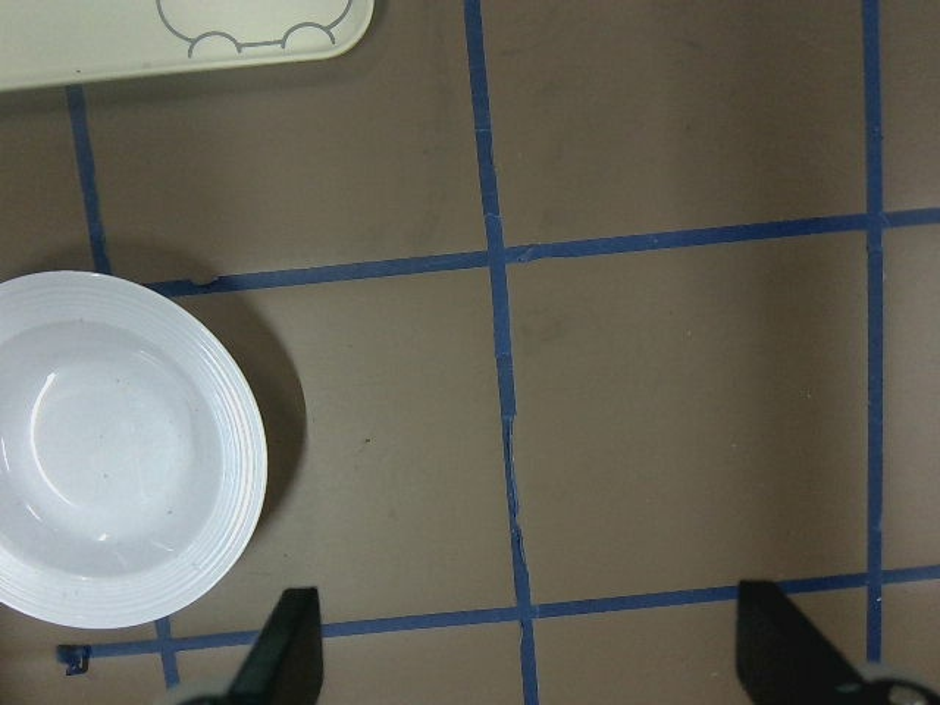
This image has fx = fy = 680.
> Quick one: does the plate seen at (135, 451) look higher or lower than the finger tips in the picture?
higher
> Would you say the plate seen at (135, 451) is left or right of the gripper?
left
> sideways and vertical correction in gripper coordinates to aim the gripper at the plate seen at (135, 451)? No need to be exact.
left by 23 centimeters; down by 3 centimeters
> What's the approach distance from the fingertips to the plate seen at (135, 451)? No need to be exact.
28 centimeters
